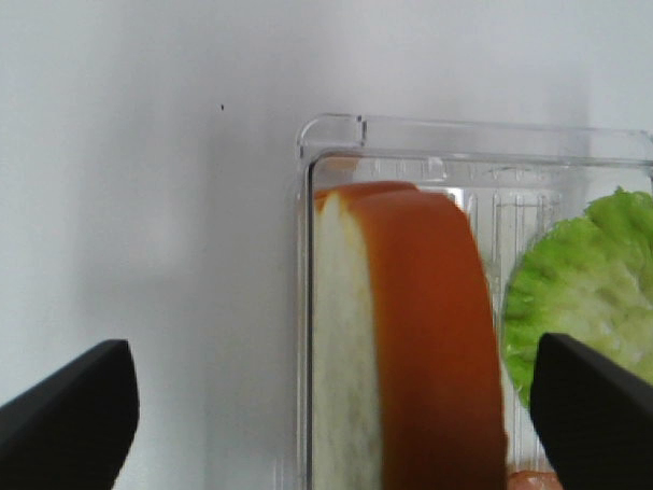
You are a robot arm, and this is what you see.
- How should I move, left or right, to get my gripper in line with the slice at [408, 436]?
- Right
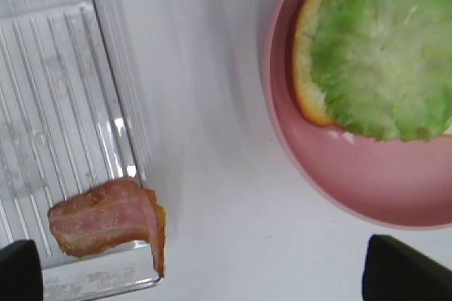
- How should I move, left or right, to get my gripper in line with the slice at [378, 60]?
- Right
